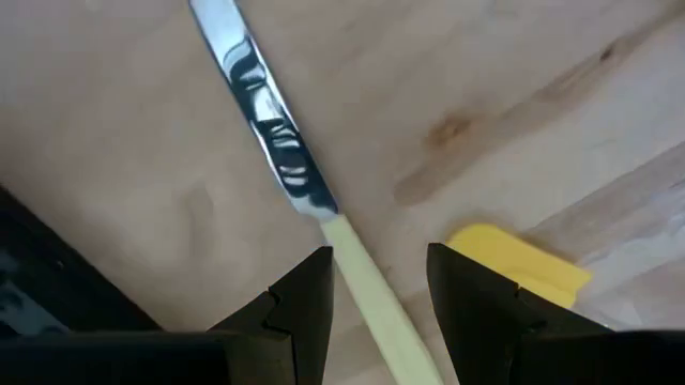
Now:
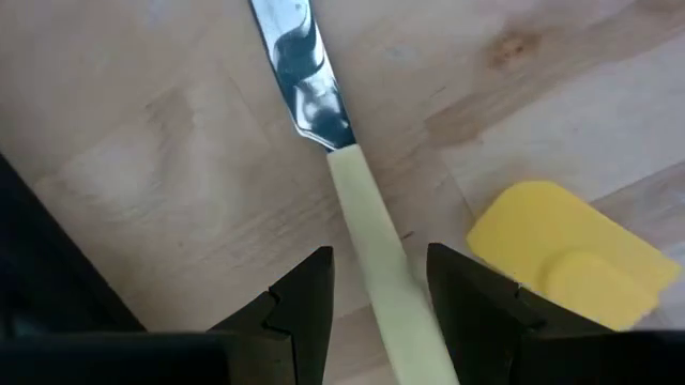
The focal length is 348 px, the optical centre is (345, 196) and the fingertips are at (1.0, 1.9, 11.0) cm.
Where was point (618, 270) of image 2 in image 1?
[543, 281]
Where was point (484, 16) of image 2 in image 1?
[427, 111]
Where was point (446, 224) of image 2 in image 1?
[416, 259]
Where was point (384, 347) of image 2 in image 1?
[380, 353]
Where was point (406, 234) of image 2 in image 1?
[387, 268]
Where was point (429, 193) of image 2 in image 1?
[401, 240]
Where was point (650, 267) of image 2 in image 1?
[566, 277]
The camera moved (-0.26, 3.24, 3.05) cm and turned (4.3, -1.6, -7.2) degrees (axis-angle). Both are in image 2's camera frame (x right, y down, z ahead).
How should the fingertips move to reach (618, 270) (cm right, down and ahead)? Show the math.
Match in image 1: (543, 281)
Lens distortion: small
With the camera's turn undone = (543, 281) rotated by (-4.3, 1.6, 7.2) degrees = (547, 337)
Parallax in x = 547 − 618 = -71 px
Pixels from centre = 547 − 345 = 202 px
Depth = (focal length × move right − pixels from centre × move ahead) / parallax = (348 × (-0.26) − 202 × 3.05) / (-71) = (-90.48 − 616.1) / (-71) = -706.58 / (-71) = 10.0 cm
Right of the camera = (x − centre x) × depth / focal length = (618 − 345) × 10.0 / 348 = 7.8 cm
Down from the camera = (y − centre y) × depth / focal length = (270 − 196) × 10.0 / 348 = 2.1 cm
From the fingertips = (right, down, depth) − fingertips = (7.8, 2.1, 10.0) − (1.0, 1.9, 11.0) = (6.8, 0.2, -1.0) cm
Would the fingertips close on that exact spot? no
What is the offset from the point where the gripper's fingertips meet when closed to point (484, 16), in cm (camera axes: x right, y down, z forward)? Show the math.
Match in image 1: (427, 111)
Lens distortion: small
With the camera's turn undone = (427, 111) rotated by (-4.3, 1.6, 7.2) degrees = (444, 149)
Parallax in y = 149 − 16 = 133 px
Pixels from centre = 149 − 196 = -47 px
Depth = (focal length × move down − pixels from centre × move ahead) / parallax = (348 × 3.24 − (-47) × 3.05) / 133 = (1127.52 − (-143.35)) / 133 = 1270.87 / 133 = 9.6 cm
Right of the camera = (x − centre x) × depth / focal length = (484 − 345) × 9.6 / 348 = 3.8 cm
Down from the camera = (y − centre y) × depth / focal length = (16 − 196) × 9.6 / 348 = -5.0 cm
From the fingertips = (right, down, depth) − fingertips = (3.8, -5.0, 9.6) − (1.0, 1.9, 11.0) = (2.8, -6.9, -1.4) cm
Would the fingertips close on that exact spot? no
